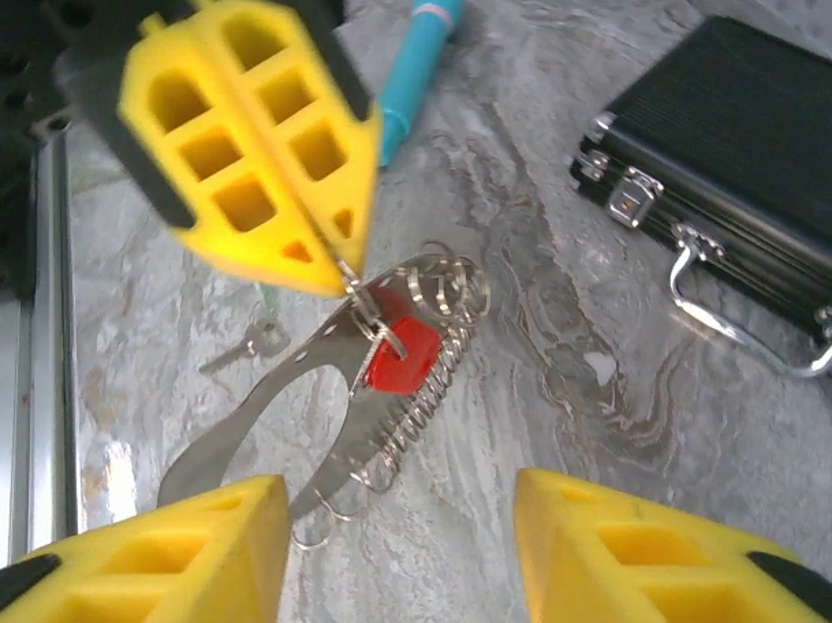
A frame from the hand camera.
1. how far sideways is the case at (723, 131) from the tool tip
Right 21.5 centimeters.
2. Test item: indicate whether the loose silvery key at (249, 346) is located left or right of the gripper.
Left.
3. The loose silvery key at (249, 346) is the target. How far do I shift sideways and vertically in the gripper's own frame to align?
Left 8.7 centimeters, down 8.9 centimeters.
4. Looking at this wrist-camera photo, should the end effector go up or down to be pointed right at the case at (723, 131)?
Up.
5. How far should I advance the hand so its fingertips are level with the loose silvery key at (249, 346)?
20.2 centimeters.
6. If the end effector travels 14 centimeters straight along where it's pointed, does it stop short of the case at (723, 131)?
Yes.
